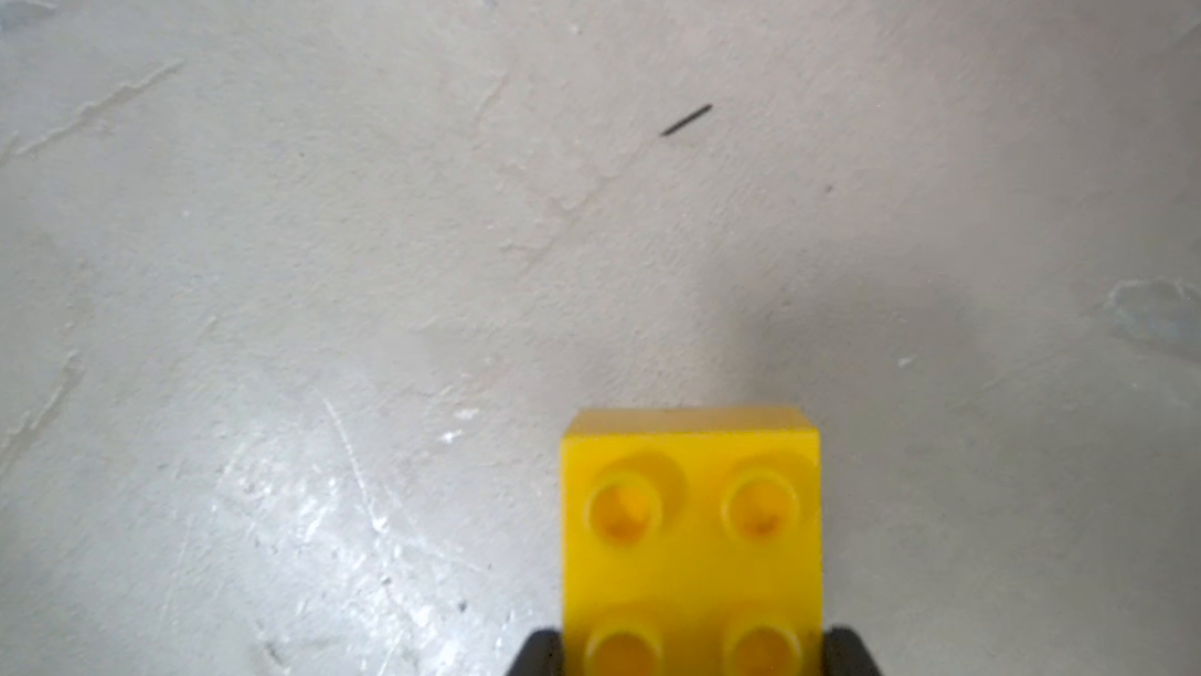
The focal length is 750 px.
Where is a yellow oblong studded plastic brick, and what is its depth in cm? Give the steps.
Pixel: (690, 489)
Opposite edges: (566, 670), (817, 667)
Size in the image = √((817 − 566)² + (670 − 667)²) = 251 px
Real size ≈ 2.9 cm
Depth = focal length × real size / size in the image = 750 × 2.9 / 251 = 8.7 cm
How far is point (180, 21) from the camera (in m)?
0.149
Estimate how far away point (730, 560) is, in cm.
8.8
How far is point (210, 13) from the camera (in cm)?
14.9
